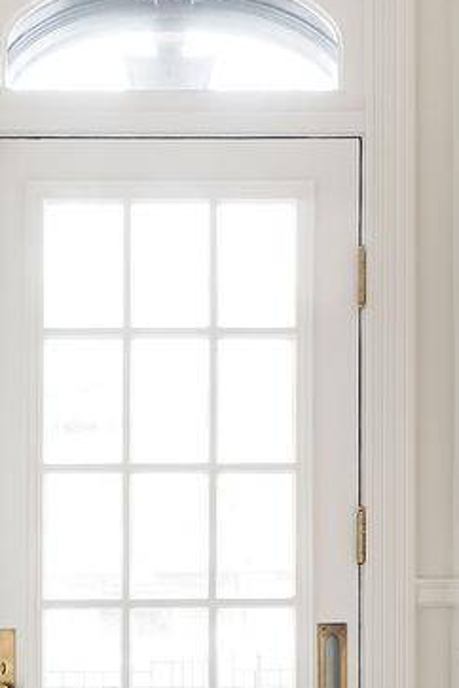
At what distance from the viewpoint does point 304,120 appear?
2.99m

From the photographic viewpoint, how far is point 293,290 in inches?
116

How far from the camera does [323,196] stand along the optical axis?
298 centimetres

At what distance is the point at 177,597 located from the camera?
2851mm

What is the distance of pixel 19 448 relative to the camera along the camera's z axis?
9.45 feet

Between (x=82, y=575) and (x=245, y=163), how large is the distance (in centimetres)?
105

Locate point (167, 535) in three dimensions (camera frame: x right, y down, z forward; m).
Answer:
(-0.14, 0.45, 2.88)

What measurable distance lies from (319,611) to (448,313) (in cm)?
76

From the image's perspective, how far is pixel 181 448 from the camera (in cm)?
290

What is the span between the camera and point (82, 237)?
2962 mm

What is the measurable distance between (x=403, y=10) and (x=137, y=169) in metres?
0.73

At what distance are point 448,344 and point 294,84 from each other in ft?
2.43

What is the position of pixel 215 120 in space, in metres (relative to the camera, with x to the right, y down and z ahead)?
(-0.03, -0.53, 2.99)

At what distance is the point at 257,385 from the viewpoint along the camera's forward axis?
2933 mm

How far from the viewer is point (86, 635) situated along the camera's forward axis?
9.33 feet

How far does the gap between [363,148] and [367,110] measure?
9cm

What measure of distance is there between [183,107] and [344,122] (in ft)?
1.26

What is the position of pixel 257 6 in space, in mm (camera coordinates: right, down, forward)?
(66, -824, 3114)
